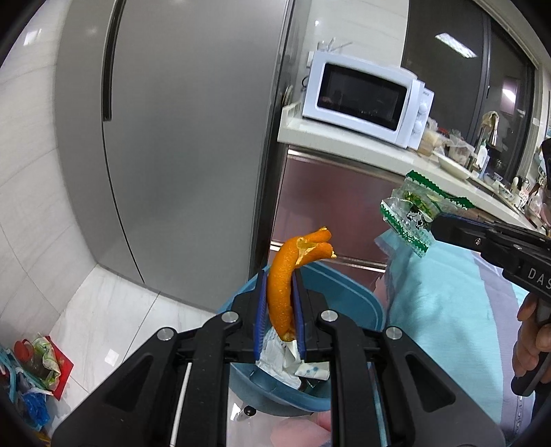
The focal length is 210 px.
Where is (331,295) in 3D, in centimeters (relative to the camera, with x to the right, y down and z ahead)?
(9.2, 12.4, 34.3)

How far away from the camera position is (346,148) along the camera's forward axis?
0.51m

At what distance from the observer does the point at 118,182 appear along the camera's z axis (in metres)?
0.54

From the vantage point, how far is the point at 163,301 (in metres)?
0.90

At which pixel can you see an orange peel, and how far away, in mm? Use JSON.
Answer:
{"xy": [287, 285], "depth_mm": 111}

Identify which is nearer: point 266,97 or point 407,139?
point 266,97

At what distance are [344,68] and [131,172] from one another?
29.65 inches

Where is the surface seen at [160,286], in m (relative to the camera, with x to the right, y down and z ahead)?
(-0.554, 0.295, 0.860)

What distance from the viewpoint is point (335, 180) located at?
567mm

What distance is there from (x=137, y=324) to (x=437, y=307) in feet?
3.60

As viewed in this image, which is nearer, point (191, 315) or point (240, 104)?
point (240, 104)

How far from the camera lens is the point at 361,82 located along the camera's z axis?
0.54 meters

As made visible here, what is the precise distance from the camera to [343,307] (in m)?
0.33

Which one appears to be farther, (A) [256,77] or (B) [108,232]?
(B) [108,232]

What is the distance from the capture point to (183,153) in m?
0.50

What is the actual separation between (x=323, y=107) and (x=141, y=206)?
0.70 meters

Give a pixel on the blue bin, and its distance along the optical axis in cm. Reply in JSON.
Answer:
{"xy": [347, 292], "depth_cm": 32.5}

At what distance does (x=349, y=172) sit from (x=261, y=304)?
528 mm

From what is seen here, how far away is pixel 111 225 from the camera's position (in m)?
0.66
